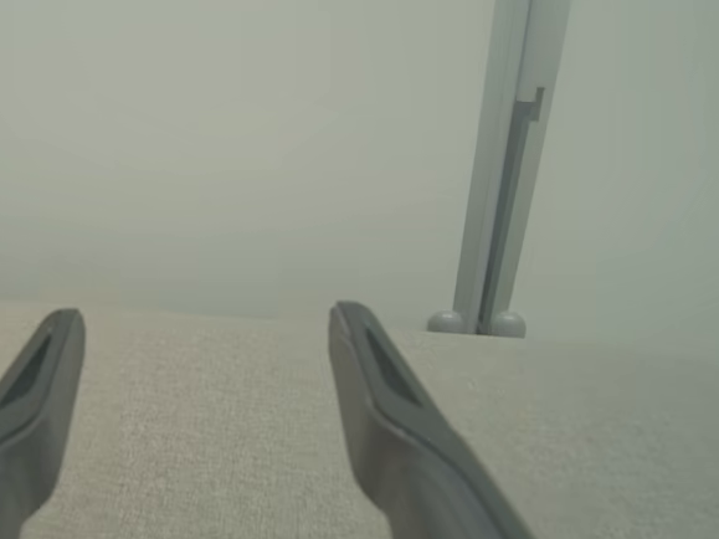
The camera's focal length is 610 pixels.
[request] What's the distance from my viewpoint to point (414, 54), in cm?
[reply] It's roughly 67.6cm from the lens.
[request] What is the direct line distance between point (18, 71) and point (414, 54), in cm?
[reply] Around 45.8cm, point to point.
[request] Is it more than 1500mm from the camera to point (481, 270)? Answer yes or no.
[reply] no
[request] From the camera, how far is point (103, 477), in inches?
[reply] Looks like 11.1in.
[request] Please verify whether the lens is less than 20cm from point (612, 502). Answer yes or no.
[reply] no
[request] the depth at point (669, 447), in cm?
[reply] I'd estimate 38.4cm.
